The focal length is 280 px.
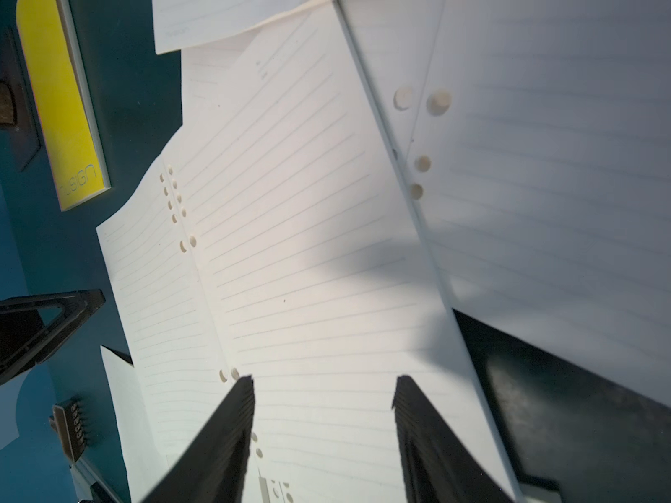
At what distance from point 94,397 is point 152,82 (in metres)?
0.447

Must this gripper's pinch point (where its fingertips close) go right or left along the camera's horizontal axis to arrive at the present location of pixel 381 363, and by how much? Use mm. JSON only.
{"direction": "right", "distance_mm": 26}

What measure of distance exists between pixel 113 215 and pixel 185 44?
0.604 ft

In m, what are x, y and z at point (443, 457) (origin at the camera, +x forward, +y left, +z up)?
(0.064, -0.023, -0.042)

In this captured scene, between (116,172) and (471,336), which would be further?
(116,172)

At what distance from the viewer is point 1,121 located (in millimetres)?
353

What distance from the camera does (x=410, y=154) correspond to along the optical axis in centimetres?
10.5

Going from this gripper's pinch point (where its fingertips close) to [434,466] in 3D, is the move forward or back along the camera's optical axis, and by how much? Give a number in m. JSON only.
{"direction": "back", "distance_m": 0.030}

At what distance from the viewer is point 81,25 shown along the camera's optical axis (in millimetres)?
221

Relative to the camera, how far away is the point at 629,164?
78mm

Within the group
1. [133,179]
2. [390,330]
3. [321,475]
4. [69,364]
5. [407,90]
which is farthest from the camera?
[69,364]

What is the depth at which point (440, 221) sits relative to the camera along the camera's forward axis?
4.10 inches

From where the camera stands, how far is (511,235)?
0.310 ft

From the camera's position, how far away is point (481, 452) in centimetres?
11.3

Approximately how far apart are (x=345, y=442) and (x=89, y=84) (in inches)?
13.05

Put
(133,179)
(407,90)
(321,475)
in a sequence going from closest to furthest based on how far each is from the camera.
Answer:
(407,90), (321,475), (133,179)

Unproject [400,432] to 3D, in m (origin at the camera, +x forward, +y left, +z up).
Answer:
(0.091, -0.020, -0.053)

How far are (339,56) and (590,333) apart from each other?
122mm

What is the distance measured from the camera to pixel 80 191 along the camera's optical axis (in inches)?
10.75

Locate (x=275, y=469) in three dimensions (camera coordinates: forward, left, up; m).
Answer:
(0.185, 0.040, -0.131)

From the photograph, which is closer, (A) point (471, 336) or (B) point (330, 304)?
(A) point (471, 336)

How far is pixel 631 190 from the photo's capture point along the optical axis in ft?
0.259

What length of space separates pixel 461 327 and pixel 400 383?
1.27 inches

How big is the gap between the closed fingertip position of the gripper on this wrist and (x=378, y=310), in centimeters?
4.4

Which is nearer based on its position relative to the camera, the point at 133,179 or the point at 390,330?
the point at 390,330

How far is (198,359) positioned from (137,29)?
0.737ft

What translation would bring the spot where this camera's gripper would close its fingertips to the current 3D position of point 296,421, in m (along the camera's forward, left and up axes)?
(0.070, 0.017, -0.045)
